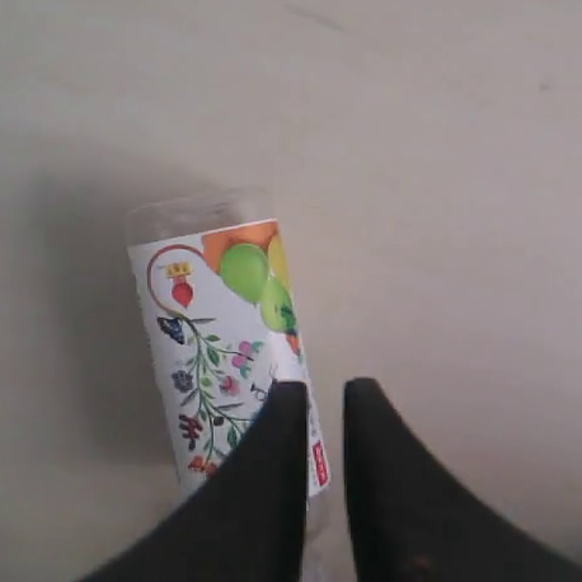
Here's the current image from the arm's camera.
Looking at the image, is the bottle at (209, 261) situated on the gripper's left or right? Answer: left
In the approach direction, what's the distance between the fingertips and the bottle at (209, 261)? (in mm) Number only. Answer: 127
